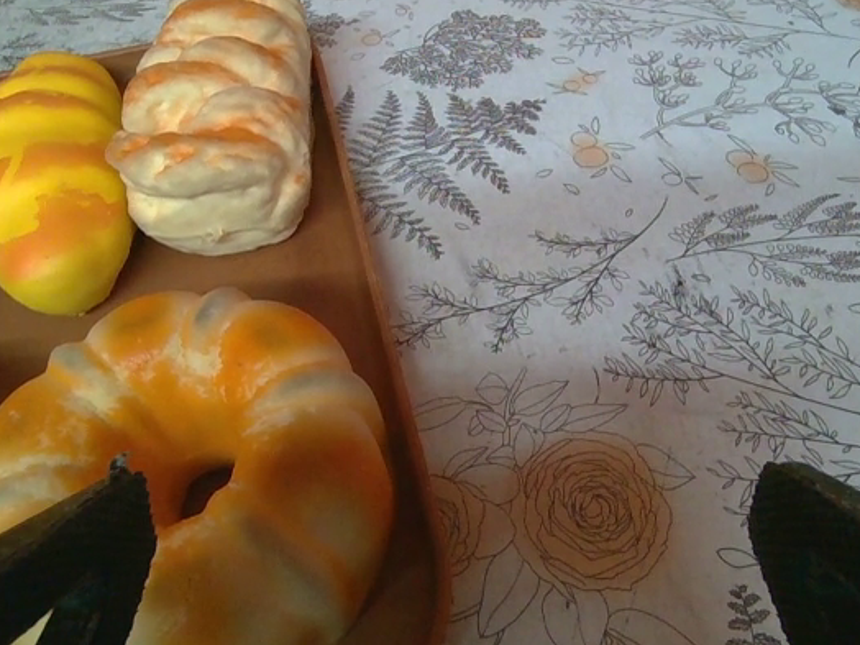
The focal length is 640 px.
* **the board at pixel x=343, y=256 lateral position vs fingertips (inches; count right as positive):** -1.3
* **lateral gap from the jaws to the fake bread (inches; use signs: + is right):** -2.4
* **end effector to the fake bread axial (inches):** 1.7
